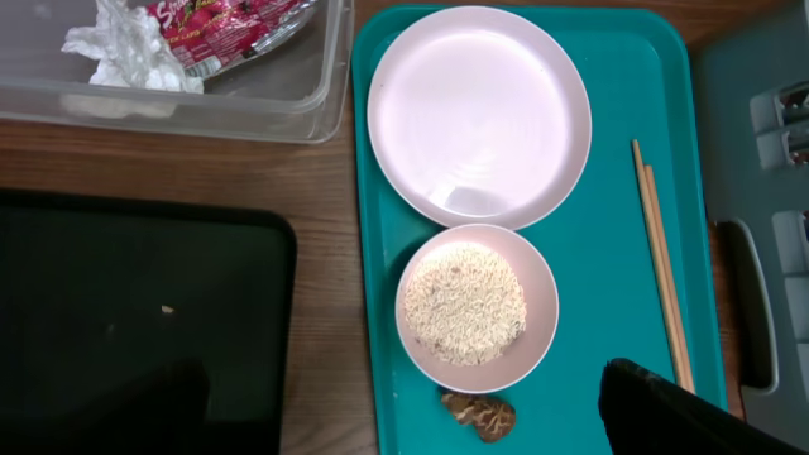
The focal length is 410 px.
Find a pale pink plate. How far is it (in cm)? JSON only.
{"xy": [478, 114], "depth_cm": 34.9}
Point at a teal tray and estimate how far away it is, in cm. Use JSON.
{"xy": [594, 190], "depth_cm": 36.6}
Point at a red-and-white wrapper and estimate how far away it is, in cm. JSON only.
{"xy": [234, 25], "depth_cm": 28.6}
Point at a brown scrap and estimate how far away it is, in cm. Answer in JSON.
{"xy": [480, 415], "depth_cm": 30.4}
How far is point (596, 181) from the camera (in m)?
0.37
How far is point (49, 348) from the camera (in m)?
0.29
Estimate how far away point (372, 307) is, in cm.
31.8
